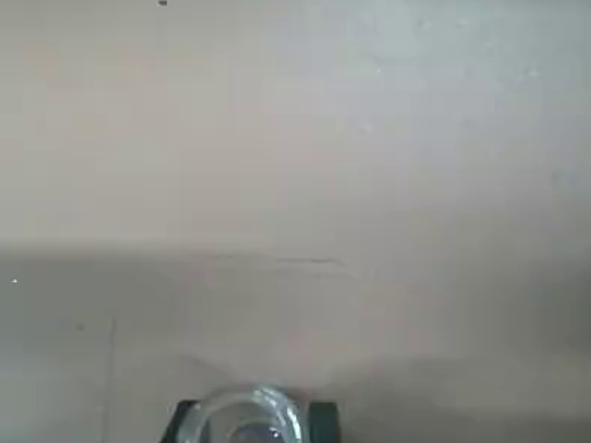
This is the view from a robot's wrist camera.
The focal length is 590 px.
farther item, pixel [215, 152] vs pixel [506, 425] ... Pixel [215, 152]
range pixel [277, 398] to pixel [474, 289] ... 90 mm
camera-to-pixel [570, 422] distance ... 181 mm
